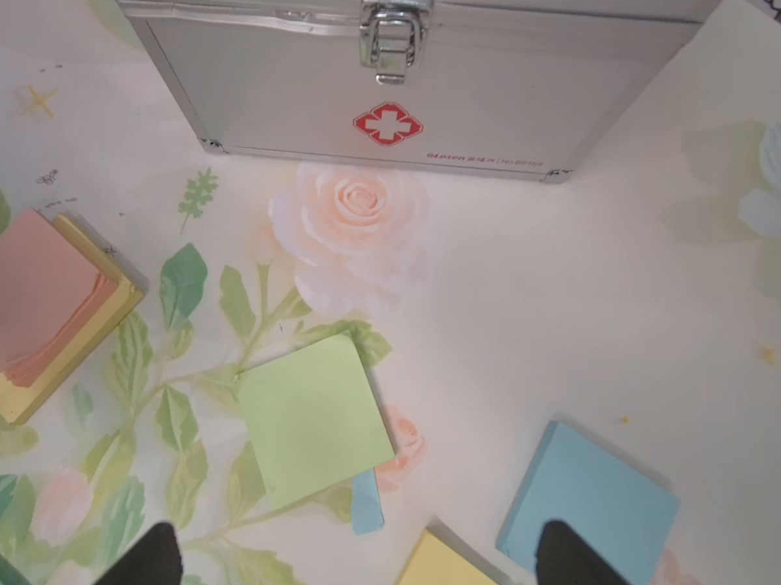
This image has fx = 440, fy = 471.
### Tool tip moves 29 centimetres along its heading. Still short of the blue page at 583,488 afterwards? (Y/N)
N

### Lateral offset direction of the blue page at 583,488 relative to the TCP: left or right?
Right

